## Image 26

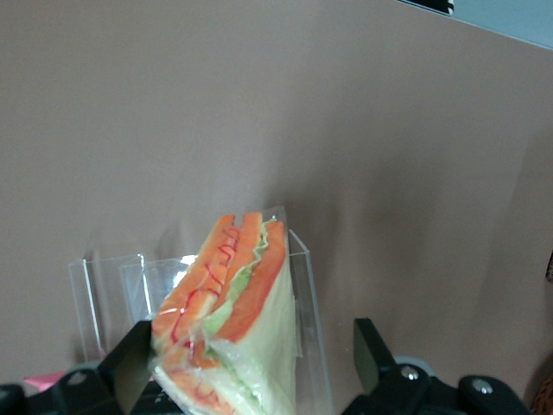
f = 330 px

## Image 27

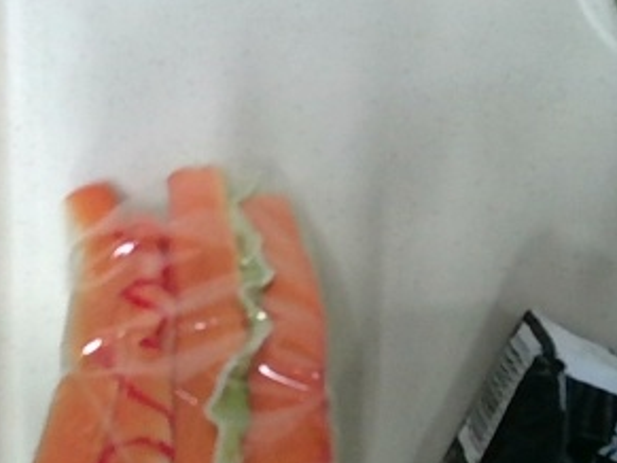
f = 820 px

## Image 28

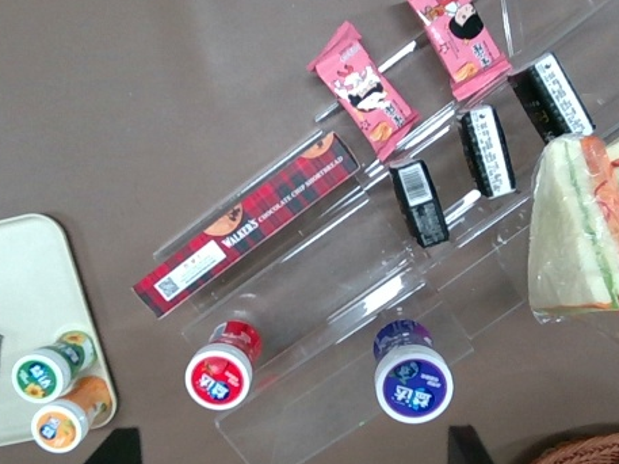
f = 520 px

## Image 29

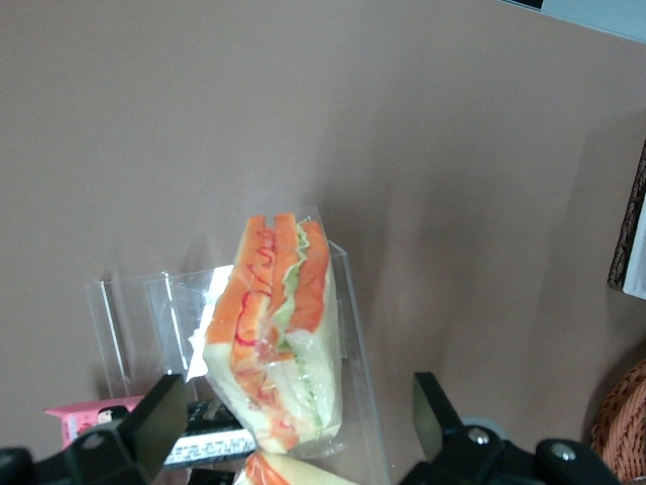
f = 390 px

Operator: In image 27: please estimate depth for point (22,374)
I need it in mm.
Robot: That's 195 millimeters.
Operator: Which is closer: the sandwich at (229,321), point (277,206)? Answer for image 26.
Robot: The sandwich at (229,321) is nearer.
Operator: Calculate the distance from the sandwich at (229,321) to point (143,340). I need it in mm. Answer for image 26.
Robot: Best guess: 33 millimeters.
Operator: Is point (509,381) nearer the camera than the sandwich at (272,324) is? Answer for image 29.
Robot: No
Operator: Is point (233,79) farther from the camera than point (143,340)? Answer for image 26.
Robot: Yes
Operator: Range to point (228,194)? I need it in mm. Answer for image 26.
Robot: 375 millimeters, roughly.
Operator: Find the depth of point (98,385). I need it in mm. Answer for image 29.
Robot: The camera is 402 millimeters from point (98,385).
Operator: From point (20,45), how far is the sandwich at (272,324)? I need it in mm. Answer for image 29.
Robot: 415 millimeters or so.
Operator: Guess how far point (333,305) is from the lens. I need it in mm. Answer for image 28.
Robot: It's roughly 593 millimeters from the lens.
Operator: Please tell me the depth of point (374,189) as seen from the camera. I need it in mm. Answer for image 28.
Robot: That's 566 millimeters.
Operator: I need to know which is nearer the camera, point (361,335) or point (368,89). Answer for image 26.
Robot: That's point (361,335).
